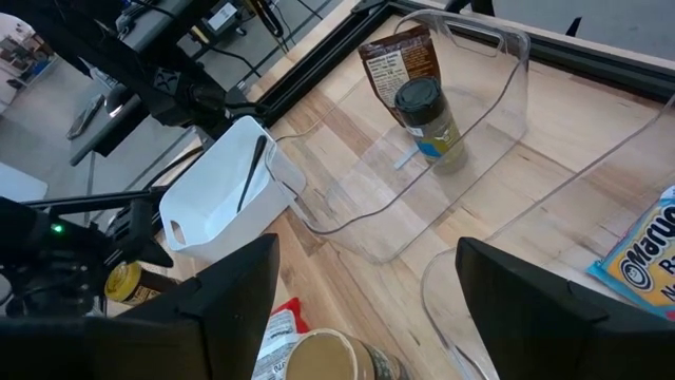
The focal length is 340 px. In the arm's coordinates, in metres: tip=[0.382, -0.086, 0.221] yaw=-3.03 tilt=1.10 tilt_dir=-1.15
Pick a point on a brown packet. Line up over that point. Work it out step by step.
Brown packet: pixel (399, 59)
Going straight down, the gripper lands at: (498, 371)
Gap right in the image ~ -0.007 m
Gap up in the image ~ 0.282 m
Image right, in the arm's axes = (cos(yaw), sin(yaw)) = (cos(-3.03), sin(-3.03)) = (-0.994, -0.111)
Image up, in the arm's axes = (-sin(yaw), cos(yaw)) = (0.111, -0.994)
Move = gap right * image right + gap up * image up = -0.007 * (-0.994, -0.111) + 0.282 * (0.111, -0.994) = (0.038, -0.280) m
Target = tip + move = (0.382, -0.086) + (0.038, -0.280) = (0.420, -0.366) m
Length of the move = sqrt(0.038**2 + (-0.280)**2) = 0.283 m
Lined up before moving (within 0.02 m)? 0.283 >= 0.02, so no
